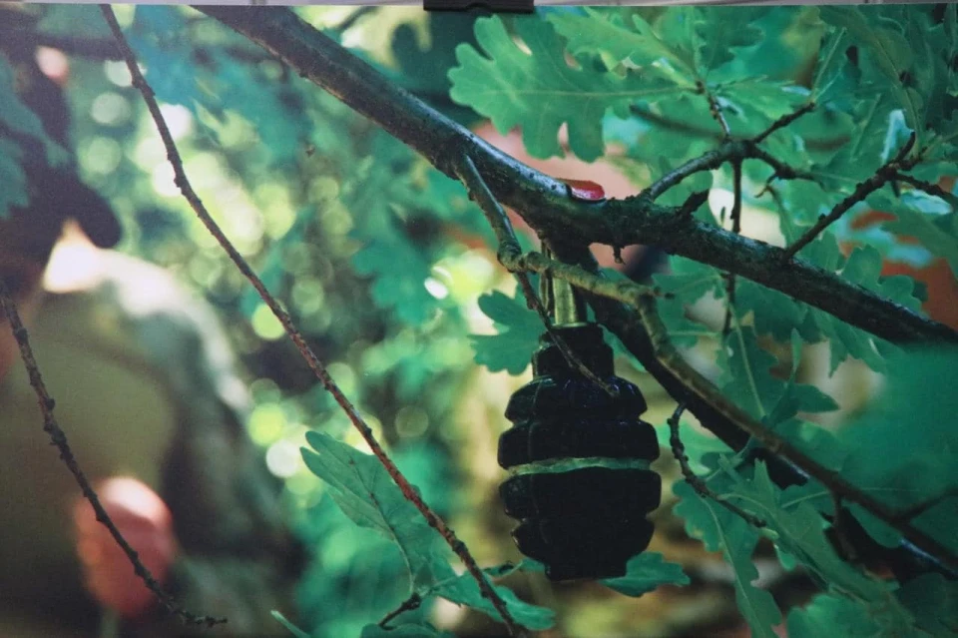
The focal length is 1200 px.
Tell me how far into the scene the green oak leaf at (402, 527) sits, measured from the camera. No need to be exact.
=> Roughly 443 millimetres from the viewpoint.
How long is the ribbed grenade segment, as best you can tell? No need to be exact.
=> Best guess, 87 millimetres.
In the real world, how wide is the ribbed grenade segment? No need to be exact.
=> Looks like 53 millimetres.
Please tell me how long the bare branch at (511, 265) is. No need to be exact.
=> It comes to about 91 millimetres.
